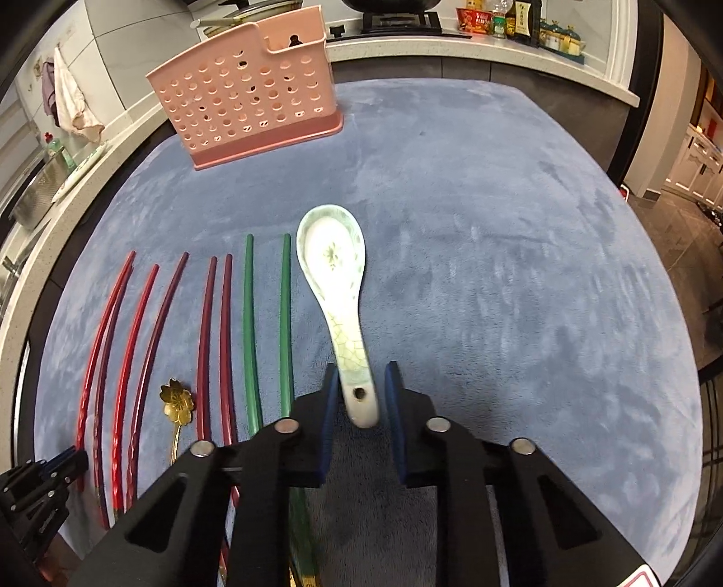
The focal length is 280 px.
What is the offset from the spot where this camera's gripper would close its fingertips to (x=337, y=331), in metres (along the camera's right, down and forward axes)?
(-0.014, -0.023, 0.004)

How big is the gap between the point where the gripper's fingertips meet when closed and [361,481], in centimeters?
4.8

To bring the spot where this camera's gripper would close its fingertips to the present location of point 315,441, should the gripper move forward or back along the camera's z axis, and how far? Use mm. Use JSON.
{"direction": "back", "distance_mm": 53}

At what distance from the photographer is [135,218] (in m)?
0.24

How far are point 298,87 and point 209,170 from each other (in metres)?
0.14

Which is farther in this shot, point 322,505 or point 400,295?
point 400,295

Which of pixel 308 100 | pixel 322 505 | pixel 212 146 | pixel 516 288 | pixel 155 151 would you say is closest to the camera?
pixel 322 505

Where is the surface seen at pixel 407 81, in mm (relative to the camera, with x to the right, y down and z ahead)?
(67, -339, 324)

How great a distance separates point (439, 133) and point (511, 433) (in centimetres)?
25.5

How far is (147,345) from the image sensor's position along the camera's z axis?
15.4 centimetres

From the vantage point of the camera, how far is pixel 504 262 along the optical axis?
0.15 metres

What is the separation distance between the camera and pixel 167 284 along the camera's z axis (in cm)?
17.9

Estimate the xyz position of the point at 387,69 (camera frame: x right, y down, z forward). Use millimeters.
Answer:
(51, -510, 451)

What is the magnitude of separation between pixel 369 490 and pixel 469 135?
293 mm

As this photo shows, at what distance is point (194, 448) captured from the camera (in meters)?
0.06

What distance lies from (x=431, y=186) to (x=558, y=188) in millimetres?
114

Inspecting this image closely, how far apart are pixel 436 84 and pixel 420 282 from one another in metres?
0.36

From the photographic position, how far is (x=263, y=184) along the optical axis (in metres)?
0.22

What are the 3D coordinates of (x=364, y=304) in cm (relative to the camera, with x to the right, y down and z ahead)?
(0.1, 0.1, 14.9)

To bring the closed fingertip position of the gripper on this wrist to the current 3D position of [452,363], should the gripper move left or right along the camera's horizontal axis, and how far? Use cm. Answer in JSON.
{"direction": "right", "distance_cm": 4.1}

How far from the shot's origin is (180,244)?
19.9 cm

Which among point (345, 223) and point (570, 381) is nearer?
point (570, 381)

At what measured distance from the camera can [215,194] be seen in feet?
0.74

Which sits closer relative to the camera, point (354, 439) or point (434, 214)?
point (354, 439)

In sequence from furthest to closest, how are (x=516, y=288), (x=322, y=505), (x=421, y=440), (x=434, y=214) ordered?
(x=434, y=214) > (x=516, y=288) > (x=322, y=505) > (x=421, y=440)

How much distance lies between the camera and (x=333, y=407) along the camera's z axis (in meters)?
0.10

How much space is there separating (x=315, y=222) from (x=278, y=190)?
0.281 ft
